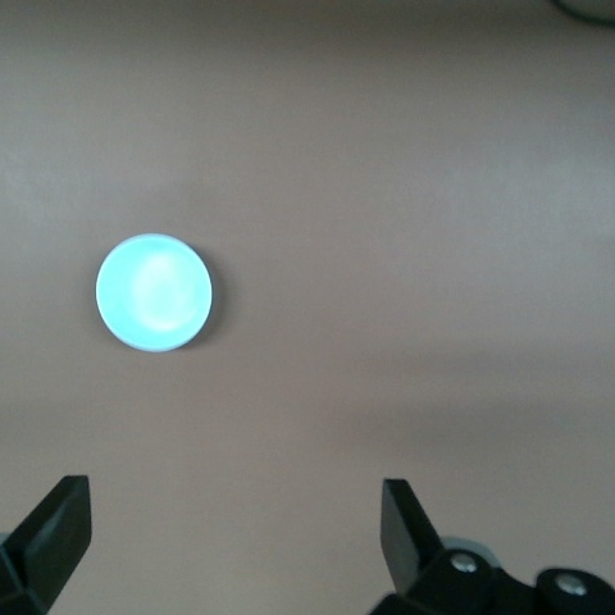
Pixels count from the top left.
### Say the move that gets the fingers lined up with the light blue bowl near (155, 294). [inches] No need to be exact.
left by 5 inches; up by 1 inch

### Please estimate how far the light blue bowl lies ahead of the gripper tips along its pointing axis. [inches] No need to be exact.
15 inches

